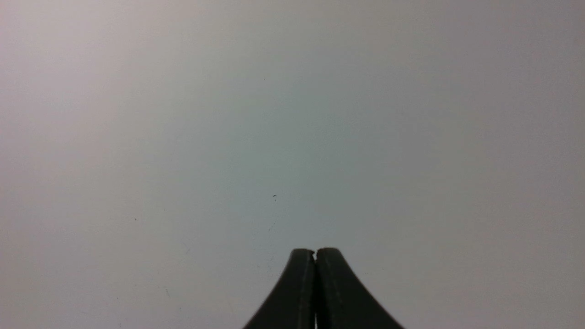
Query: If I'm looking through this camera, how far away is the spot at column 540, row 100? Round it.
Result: Looks like 34 centimeters.
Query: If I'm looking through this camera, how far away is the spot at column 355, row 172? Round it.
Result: Looks like 36 centimeters.
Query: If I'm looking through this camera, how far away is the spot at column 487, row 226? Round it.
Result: Looks like 35 centimeters.
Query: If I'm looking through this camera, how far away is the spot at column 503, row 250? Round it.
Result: Looks like 35 centimeters.
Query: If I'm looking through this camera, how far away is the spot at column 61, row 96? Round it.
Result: Looks like 38 centimeters.
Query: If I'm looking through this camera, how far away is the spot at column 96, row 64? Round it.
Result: Looks like 38 centimeters.
